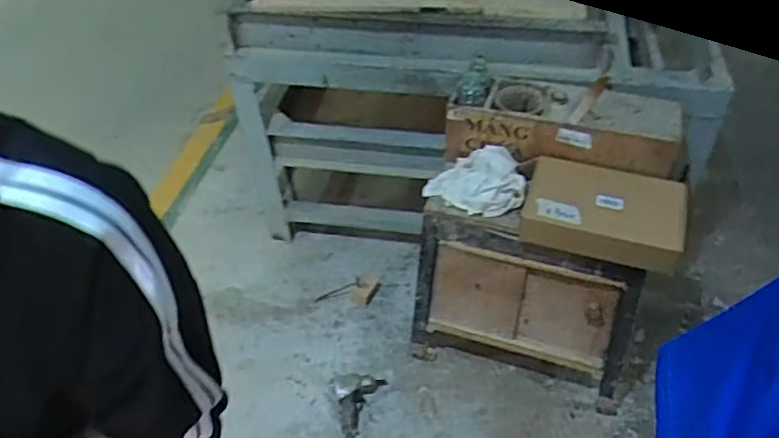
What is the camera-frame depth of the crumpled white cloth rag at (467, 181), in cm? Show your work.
Edges: (422, 189), (526, 189)
Actual size parallel to the image plane ≈ 22.9 cm
Size in pixels = 526 - 422 = 104 px
Focal length ≈ 610 px
Distance from the camera = focal length · actual size / size in pixels = 610 · 22.9 / 104 = 134.3 cm
